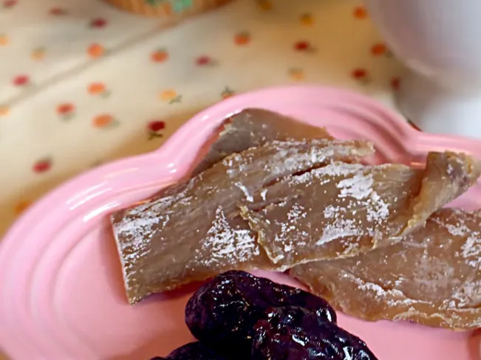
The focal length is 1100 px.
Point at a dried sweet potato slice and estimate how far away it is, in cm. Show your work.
Position in the image: (210, 215)
Edge pixels: (124, 271), (366, 142)
Size in pixels = √((366 − 124)² + (271 − 142)²) = 274 px
Actual size ≈ 8.2 cm
Distance from the camera = focal length × actual size / size in pixels = 1100 × 8.2 / 274 = 32.9 cm
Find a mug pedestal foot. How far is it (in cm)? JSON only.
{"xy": [476, 110], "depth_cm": 36.7}
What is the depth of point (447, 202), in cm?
33.3
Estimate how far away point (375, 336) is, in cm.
31.3
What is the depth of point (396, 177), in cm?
33.6
